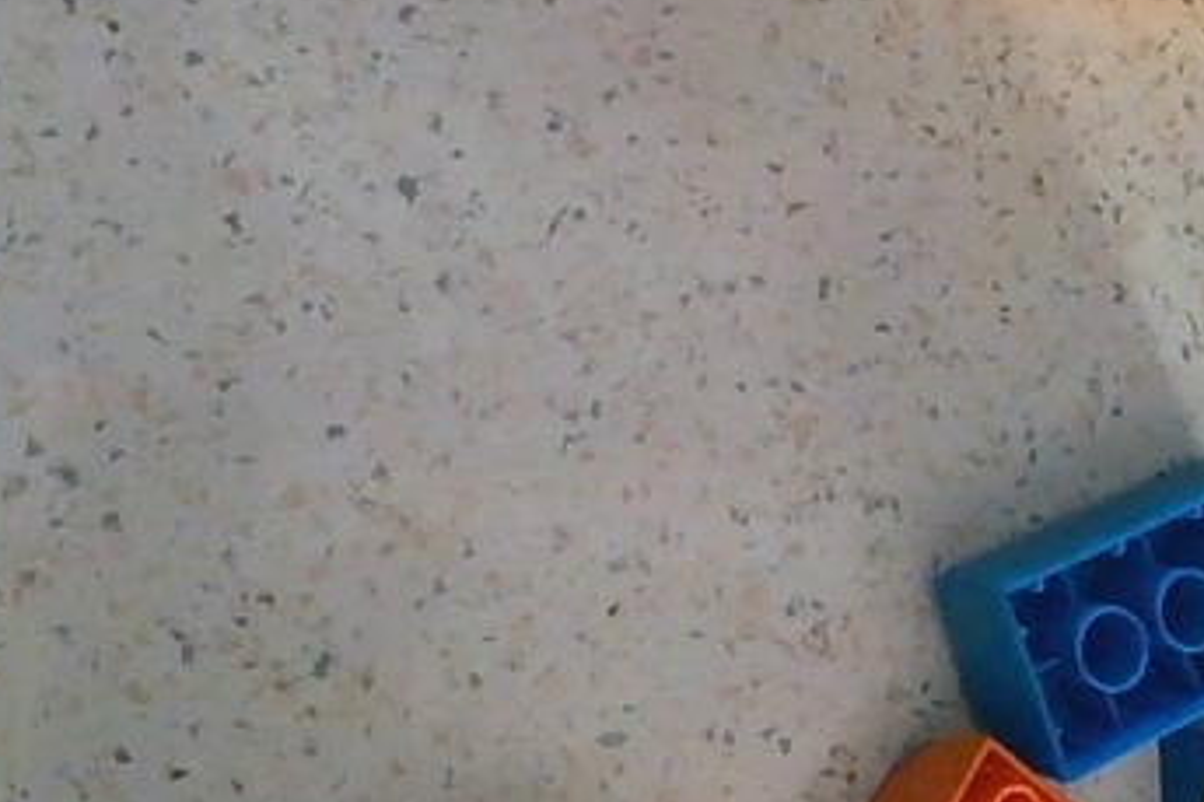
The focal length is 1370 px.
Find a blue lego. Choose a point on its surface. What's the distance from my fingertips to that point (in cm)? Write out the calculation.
Where the fingertips would meet: at (529, 779), depth ~ 9.3 cm
Blue lego: at (1160, 604), depth ~ 21.5 cm
Forward = object depth - fingertip depth = 21.5 - 9.3 = 12.2 cm
Right of the fingertips ~ 10.2 cm
Down from the fingertips ~ 1.7 cm
Total distance = sqrt(forward**2 + right**2 + down**2) = sqrt(12.2**2 + 10.2**2 + 1.7**2) = 16.0 cm
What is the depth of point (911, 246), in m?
0.24
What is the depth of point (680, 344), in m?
0.23
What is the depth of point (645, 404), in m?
0.22
